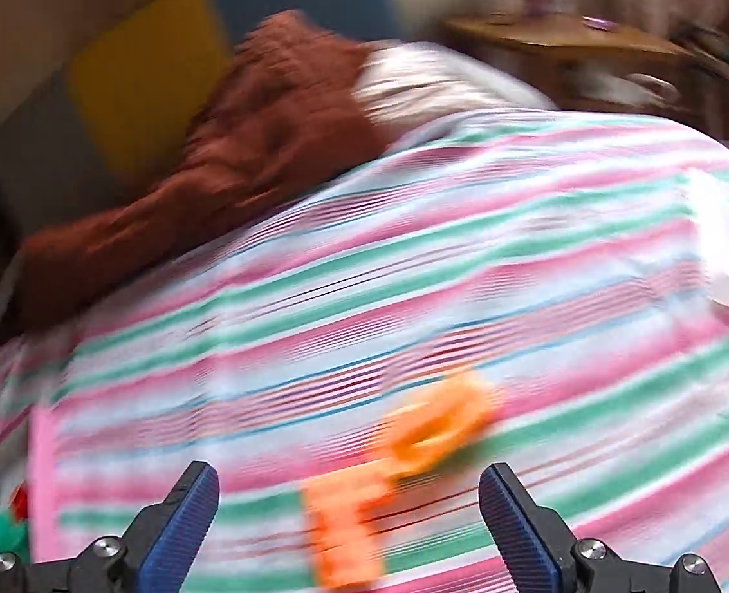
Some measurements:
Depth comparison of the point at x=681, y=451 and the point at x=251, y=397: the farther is the point at x=251, y=397.
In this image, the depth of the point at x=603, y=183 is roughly 316 mm.
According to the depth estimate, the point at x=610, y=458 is 168 mm from the camera.
